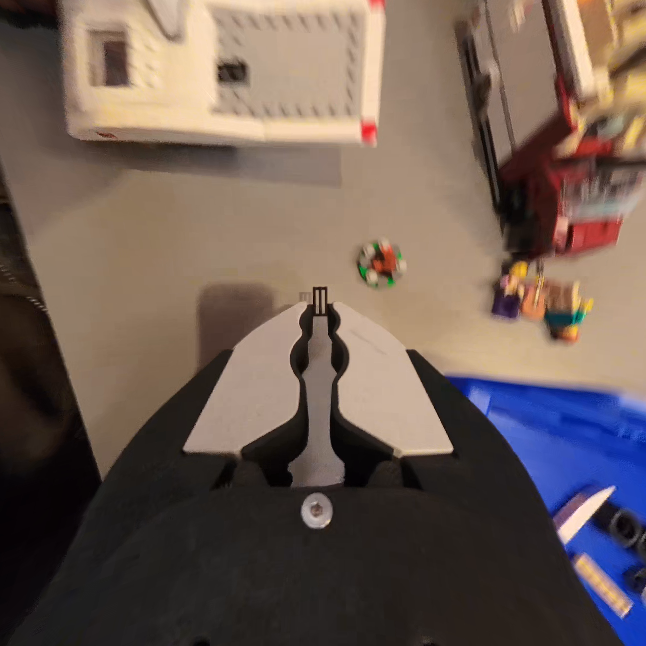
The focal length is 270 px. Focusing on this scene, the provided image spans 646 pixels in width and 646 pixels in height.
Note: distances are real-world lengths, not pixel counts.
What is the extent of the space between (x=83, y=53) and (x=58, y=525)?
269 mm

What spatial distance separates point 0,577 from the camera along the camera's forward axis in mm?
149

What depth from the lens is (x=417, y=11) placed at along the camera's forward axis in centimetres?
21.2

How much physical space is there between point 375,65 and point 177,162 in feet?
0.445

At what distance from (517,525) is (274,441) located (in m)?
0.052

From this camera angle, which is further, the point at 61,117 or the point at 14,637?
the point at 61,117

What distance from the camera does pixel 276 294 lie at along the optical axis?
184mm

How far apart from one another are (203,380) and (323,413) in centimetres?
11.3

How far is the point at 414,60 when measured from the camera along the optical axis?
0.208 meters

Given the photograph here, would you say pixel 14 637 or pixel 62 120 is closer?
pixel 14 637

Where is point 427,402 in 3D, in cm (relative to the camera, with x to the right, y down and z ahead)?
(2.9, 2.2, 7.6)

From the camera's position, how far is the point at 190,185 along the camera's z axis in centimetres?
18.3

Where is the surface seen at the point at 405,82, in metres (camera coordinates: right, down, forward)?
(0.063, -0.183, 0.206)

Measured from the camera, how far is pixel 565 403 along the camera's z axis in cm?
11.4

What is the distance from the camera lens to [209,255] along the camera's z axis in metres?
0.181

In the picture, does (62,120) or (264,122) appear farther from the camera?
(62,120)

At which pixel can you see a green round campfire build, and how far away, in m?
[380, 262], 0.183 m

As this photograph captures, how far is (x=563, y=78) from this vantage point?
146mm
